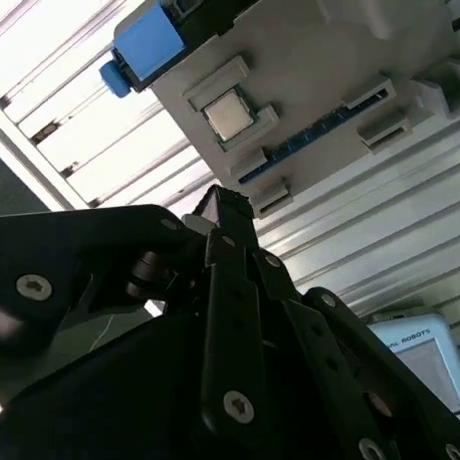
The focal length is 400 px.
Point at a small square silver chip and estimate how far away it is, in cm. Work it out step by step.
Pixel: (229, 113)
Edge pixels: (217, 100), (240, 132)
Span in the image = sqrt((240 - 217)^2 + (132 - 100)^2) = 39 px
Actual span: about 3.2 cm
Distance from the camera = focal length * actual span / span in the image = 400 * 3.2 / 39 = 32.8 cm
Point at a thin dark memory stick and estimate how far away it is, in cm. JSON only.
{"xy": [322, 131], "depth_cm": 32.4}
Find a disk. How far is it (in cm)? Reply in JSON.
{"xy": [146, 45], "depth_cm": 17.6}
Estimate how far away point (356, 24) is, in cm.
30.2
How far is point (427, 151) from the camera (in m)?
0.360
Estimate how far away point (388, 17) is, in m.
0.179
